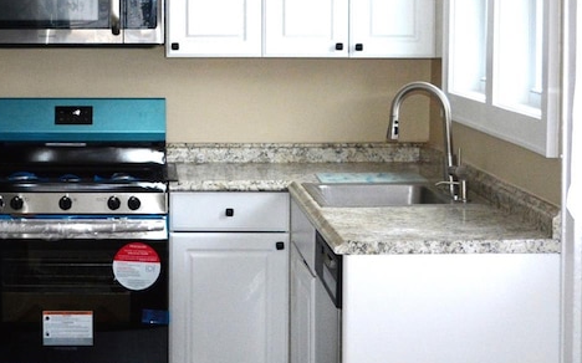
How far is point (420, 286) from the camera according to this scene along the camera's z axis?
139 inches

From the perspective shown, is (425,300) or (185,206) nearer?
(425,300)

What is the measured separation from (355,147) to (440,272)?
197 cm

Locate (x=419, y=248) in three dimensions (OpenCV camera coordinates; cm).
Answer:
(34, 18, 350)

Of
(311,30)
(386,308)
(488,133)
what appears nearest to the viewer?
(386,308)

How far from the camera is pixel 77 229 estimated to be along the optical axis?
473 cm

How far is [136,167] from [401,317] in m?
1.93

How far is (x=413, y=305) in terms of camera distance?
354 centimetres

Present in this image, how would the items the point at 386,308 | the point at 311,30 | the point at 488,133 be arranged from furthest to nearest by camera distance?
the point at 311,30 → the point at 488,133 → the point at 386,308

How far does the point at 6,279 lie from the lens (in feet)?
15.6

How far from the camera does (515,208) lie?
3973 millimetres

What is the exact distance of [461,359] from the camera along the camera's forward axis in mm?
3560

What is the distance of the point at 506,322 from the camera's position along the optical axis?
3.56 meters

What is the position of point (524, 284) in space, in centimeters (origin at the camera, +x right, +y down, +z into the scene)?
(63, 28, 356)

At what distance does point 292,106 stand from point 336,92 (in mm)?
191

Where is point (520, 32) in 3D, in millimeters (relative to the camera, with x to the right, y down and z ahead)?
(731, -474, 4175)

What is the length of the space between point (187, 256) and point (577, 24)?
1.94 metres

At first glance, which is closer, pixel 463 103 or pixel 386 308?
pixel 386 308

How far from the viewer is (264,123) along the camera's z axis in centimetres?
546

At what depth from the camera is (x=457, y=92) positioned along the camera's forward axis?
15.6ft

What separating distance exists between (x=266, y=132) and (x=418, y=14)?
0.86m

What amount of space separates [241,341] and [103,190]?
76 centimetres
